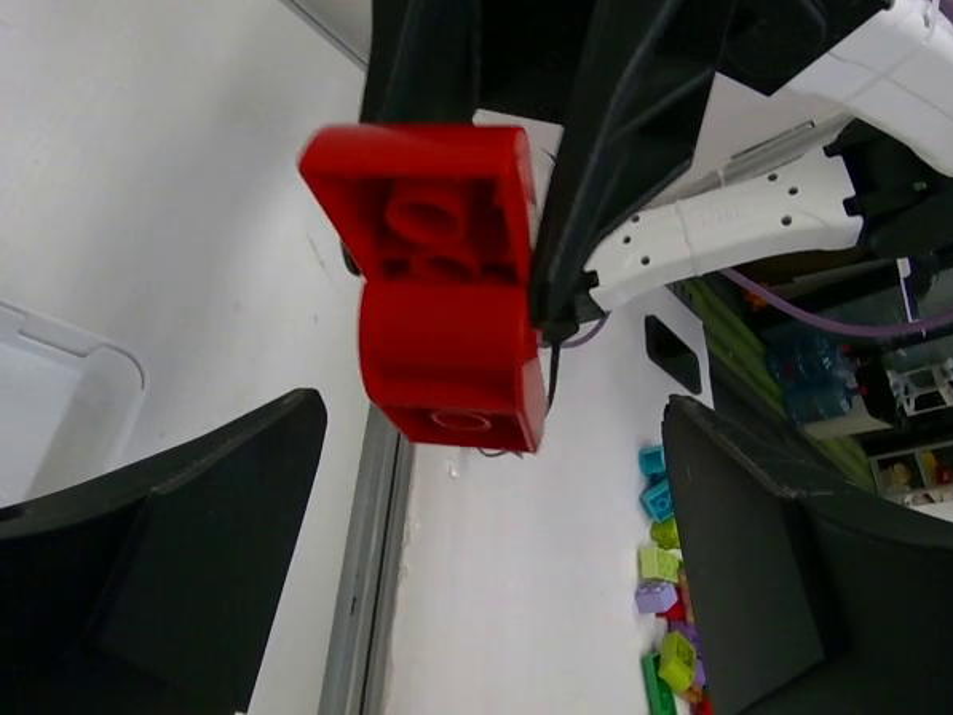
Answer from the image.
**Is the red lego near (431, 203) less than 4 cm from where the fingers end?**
No.

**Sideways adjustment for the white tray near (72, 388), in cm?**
Left by 22.3 cm.

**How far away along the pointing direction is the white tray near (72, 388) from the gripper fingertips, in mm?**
101 mm.

